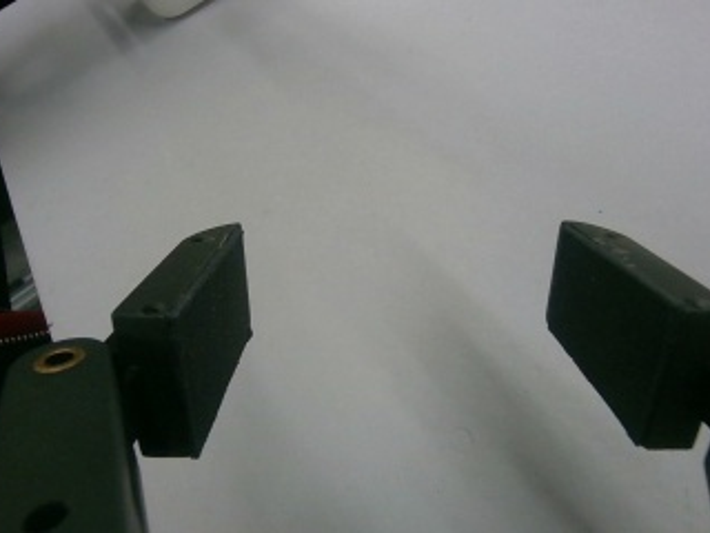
> Kindly provide the distance between the spot at pixel (538, 380) and the spot at pixel (367, 305).
[a] 4.2 cm [b] 6.0 cm [c] 2.9 cm
b
> Does the gap between the lens and the spot at pixel (489, 305) exceed 20 cm?
[a] Yes [b] No
b
> Are the camera and the spot at pixel (622, 383) separated by more than 6.5 cm?
[a] No [b] Yes
b
> Is the spot at pixel (367, 305) further away from the camera than the spot at pixel (116, 94)?
[a] No [b] Yes
a
> Q: distance between the spot at pixel (622, 383) and the spot at pixel (500, 152)?
[a] 6.4 cm [b] 12.6 cm
b
> Kindly provide the distance between the spot at pixel (489, 305) and the spot at pixel (116, 94).
[a] 15.5 cm [b] 28.3 cm [c] 8.5 cm [d] 51.5 cm
b
> Which has the lower depth value, the spot at pixel (538, 380) or the spot at pixel (500, 152)?
[a] the spot at pixel (538, 380) [b] the spot at pixel (500, 152)
a
